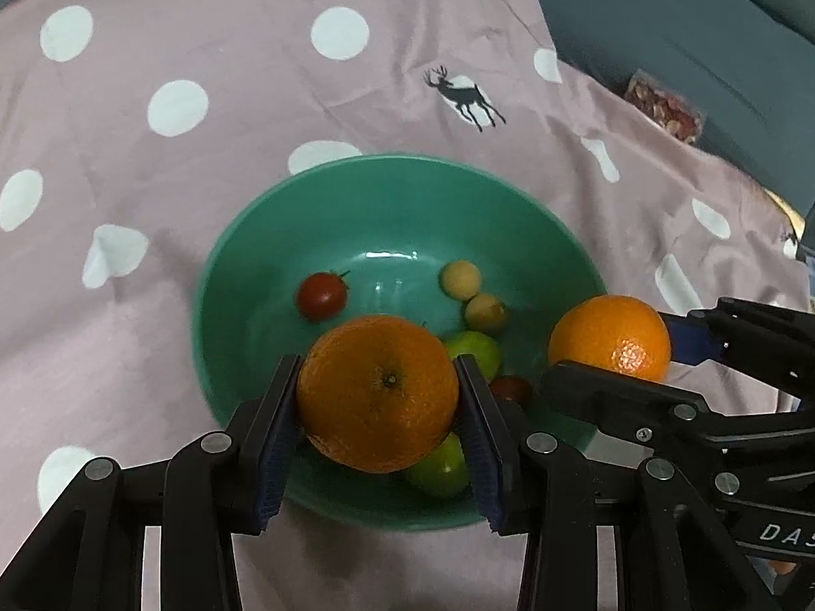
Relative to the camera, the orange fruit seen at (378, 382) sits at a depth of 9 cm.
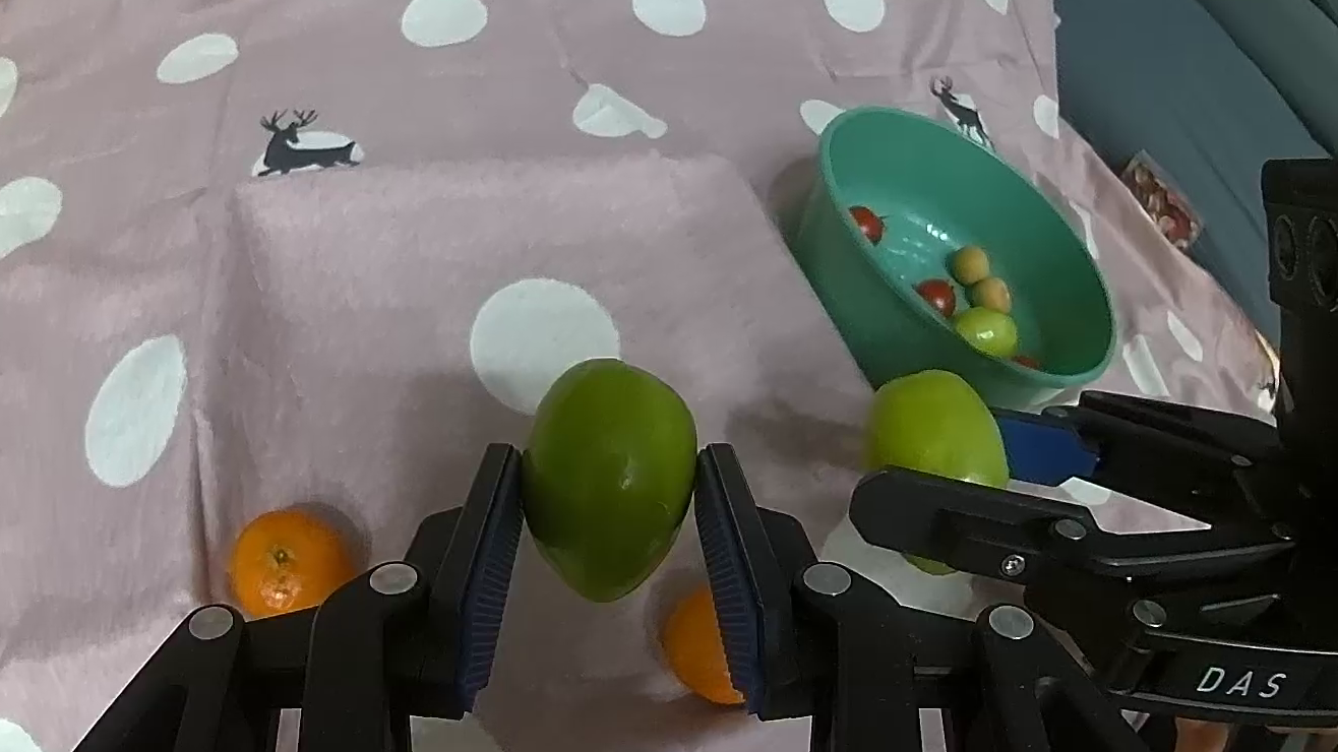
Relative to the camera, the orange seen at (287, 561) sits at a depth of 17 cm.
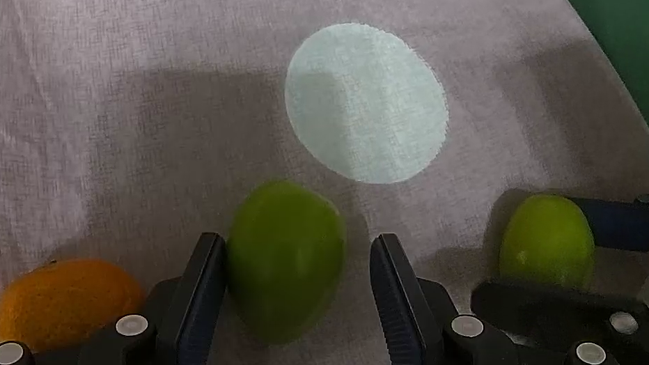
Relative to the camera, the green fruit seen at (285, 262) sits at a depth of 11 cm.
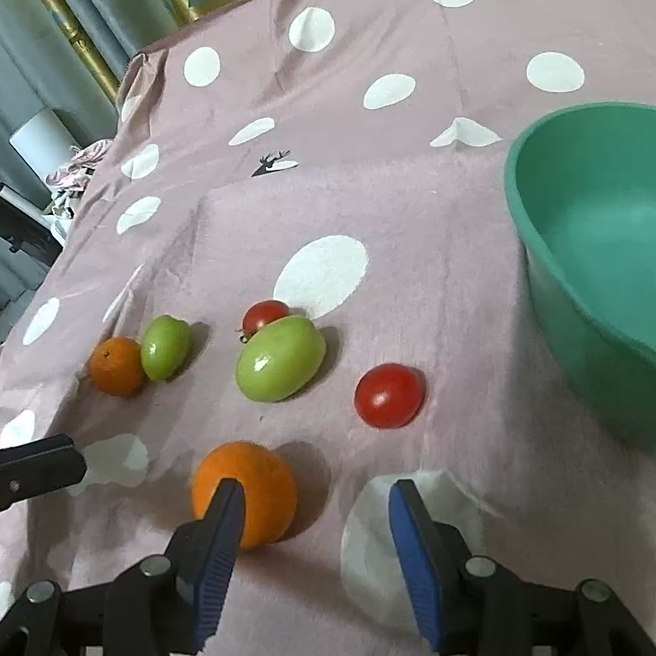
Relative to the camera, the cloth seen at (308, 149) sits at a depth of 38 cm.
